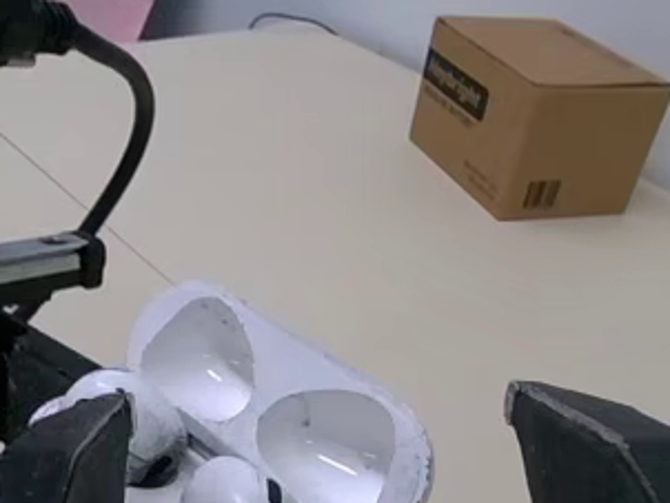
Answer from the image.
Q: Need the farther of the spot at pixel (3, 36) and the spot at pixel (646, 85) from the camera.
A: Of the spot at pixel (3, 36) and the spot at pixel (646, 85), the more remote from the camera is the spot at pixel (646, 85).
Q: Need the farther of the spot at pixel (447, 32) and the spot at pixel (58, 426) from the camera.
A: Of the spot at pixel (447, 32) and the spot at pixel (58, 426), the more remote from the camera is the spot at pixel (447, 32).
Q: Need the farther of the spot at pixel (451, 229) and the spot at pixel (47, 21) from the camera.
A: Of the spot at pixel (451, 229) and the spot at pixel (47, 21), the more remote from the camera is the spot at pixel (451, 229).
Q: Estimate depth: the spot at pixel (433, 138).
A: From where the picture was taken, the spot at pixel (433, 138) is about 25.5 inches away.
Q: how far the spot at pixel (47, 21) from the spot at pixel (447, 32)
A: A string stretched from the spot at pixel (47, 21) to the spot at pixel (447, 32) would measure 18.6 inches.
